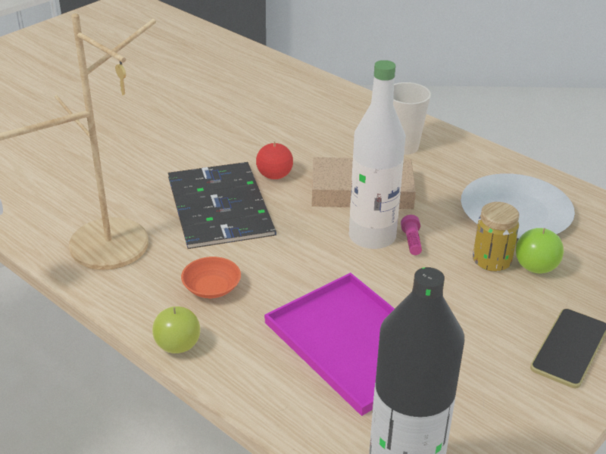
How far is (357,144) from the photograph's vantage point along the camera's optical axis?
1.337 meters

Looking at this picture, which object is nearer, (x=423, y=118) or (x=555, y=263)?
(x=555, y=263)

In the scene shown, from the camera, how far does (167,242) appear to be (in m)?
1.435

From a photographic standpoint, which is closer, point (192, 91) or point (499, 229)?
point (499, 229)

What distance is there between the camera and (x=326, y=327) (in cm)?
128.0

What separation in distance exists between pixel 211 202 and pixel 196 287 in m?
0.211

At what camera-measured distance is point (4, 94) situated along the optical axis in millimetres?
1807

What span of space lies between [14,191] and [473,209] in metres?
0.773

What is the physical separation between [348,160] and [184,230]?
1.044 feet

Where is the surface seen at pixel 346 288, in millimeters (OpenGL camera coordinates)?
(65, -92, -1347)

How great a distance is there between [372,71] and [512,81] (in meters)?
0.591

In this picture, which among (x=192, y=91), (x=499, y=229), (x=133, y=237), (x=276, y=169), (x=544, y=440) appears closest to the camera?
(x=544, y=440)

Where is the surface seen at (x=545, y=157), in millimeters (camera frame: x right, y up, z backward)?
(901, 258, -3376)

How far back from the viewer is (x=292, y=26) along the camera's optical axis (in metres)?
3.653

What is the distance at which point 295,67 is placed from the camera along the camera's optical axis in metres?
1.916

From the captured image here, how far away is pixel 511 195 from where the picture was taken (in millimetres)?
1543

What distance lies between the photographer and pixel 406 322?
35.73 inches
